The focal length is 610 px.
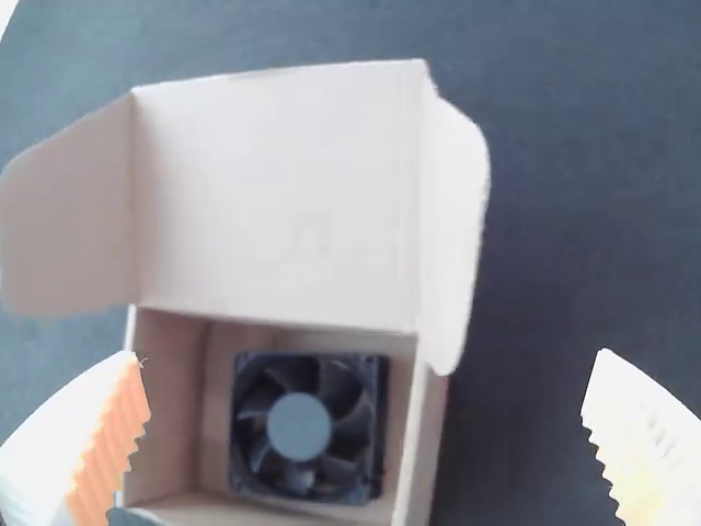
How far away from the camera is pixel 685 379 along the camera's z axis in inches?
12.66

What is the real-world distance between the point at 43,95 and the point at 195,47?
195 mm

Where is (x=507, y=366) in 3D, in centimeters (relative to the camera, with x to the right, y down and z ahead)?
(9.1, 5.5, 35.7)

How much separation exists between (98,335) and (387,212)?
291 millimetres

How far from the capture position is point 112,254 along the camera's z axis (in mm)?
300

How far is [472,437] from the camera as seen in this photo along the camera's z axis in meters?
0.355

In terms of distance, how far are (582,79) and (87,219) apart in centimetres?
32.6

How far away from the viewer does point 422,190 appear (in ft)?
0.846

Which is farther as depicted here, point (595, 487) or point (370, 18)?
point (370, 18)

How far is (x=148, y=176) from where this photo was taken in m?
0.300

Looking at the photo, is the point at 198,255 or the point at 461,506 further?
the point at 461,506

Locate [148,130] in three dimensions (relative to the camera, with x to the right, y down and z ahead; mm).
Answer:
(-111, -77, 293)

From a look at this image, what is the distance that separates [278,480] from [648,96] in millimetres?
355

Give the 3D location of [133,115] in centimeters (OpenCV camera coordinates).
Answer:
(-12.1, -8.6, 29.2)

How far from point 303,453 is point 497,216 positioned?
18.9 cm

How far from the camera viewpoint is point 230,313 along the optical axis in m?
0.306

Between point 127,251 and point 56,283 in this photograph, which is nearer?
point 56,283

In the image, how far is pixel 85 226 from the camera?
11.03 inches

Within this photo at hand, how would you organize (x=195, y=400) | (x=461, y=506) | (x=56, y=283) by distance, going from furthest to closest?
(x=195, y=400), (x=461, y=506), (x=56, y=283)

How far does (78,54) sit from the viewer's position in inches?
20.20

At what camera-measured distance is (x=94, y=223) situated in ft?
0.934

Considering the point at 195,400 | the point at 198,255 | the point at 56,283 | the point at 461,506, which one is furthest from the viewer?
the point at 195,400
